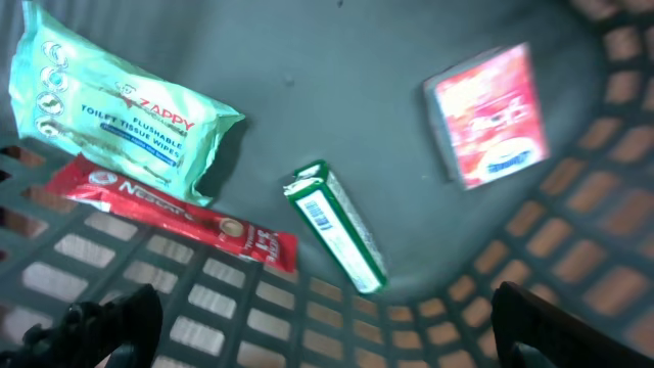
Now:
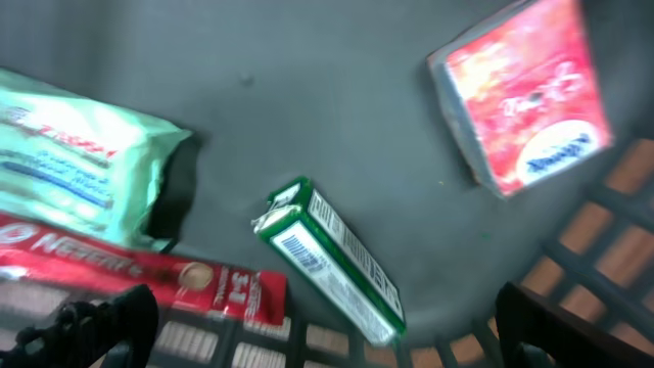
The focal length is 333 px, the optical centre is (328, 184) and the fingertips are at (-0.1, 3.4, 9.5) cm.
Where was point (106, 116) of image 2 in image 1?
[190, 97]
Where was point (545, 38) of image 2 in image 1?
[504, 79]
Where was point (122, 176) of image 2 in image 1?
[192, 143]
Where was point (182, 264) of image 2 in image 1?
[219, 217]
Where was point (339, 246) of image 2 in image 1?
[346, 213]
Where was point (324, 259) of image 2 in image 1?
[334, 221]
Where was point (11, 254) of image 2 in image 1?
[103, 192]
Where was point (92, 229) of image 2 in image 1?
[158, 182]
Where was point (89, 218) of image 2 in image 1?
[159, 172]
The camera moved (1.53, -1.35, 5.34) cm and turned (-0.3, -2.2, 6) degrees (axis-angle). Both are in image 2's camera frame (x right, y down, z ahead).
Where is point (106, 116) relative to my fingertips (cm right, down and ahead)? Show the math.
Same point in image 1: (190, 97)
Lens distortion: small
Corrected for the turn = (190, 97) rotated by (0.3, 2.2, -6) degrees = (196, 111)
Shift in x = 196 - 106 = 90 px
Pixels from centre = 196 - 328 = -132 px
Depth = (focal length * move right - pixels from centre * move ahead) / shift = (333 * 1.53 - (-132) * 5.34) / 90 = (509.49 - (-704.88)) / 90 = 1214.37 / 90 = 13.5 cm
Right of the camera ≈ -9.2 cm
Down from the camera ≈ -2.8 cm
From the fingertips = (right, down, depth) - fingertips = (-9.2, -2.8, 13.5) - (-0.1, 3.4, 9.5) = (-9.1, -6.2, 4.0) cm
Between the fingers? no
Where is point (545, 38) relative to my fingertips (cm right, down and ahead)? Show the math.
Same point in image 1: (504, 79)
Lens distortion: small
Corrected for the turn = (504, 79) rotated by (0.3, 2.2, -6) degrees = (509, 56)
Shift in x = 509 - 545 = -36 px
Pixels from centre = 509 - 328 = 181 px
Depth = (focal length * move right - pixels from centre * move ahead) / shift = (333 * 1.53 - 181 * 5.34) / (-36) = (509.49 - 966.54) / (-36) = -457.05 / (-36) = 12.7 cm
Right of the camera ≈ 8.4 cm
Down from the camera ≈ -5.7 cm
From the fingertips = (right, down, depth) - fingertips = (8.4, -5.7, 12.7) - (-0.1, 3.4, 9.5) = (8.5, -9.1, 3.2) cm
Between the fingers? no
